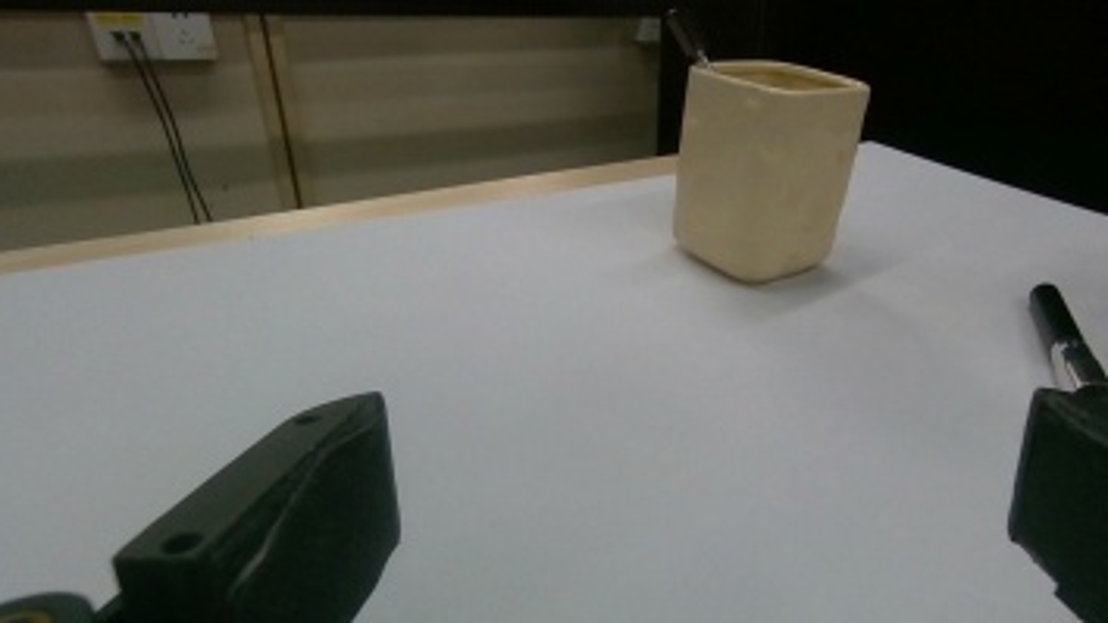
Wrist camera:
object width the cream square cup	10 cm.
the cream square cup depth	34 cm.
